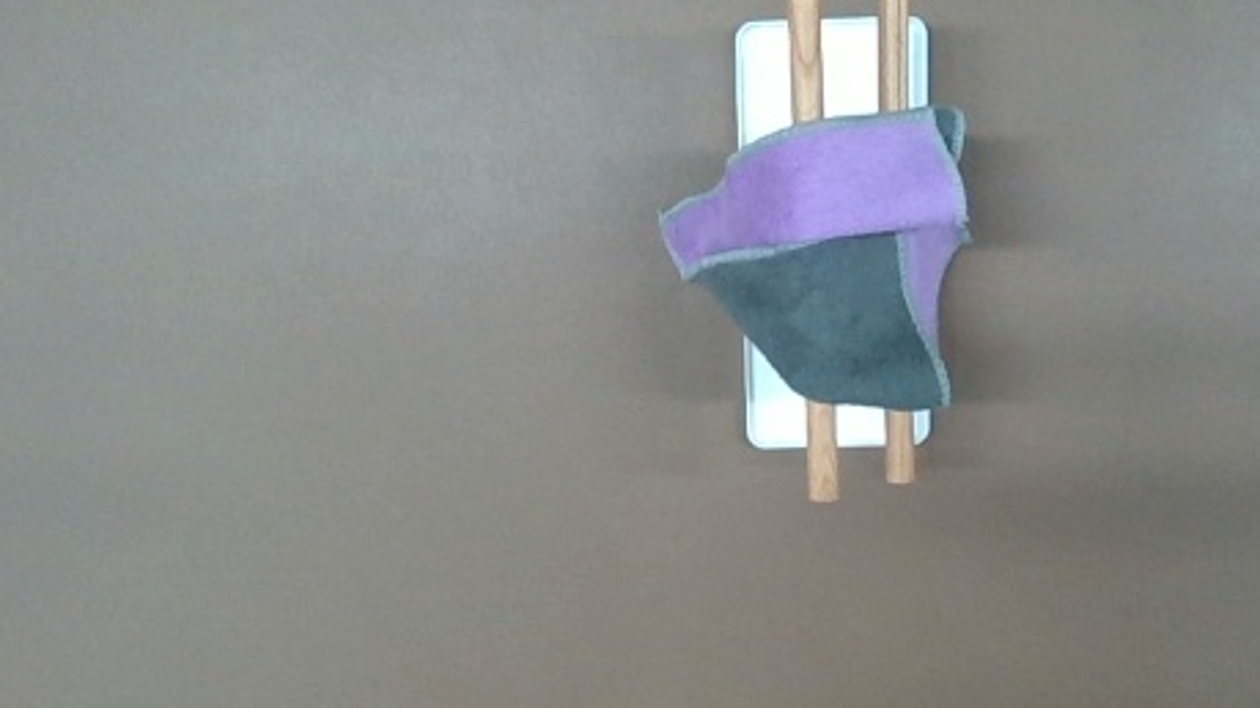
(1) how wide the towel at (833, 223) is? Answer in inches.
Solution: 5.5
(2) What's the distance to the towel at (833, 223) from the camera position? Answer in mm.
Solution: 470
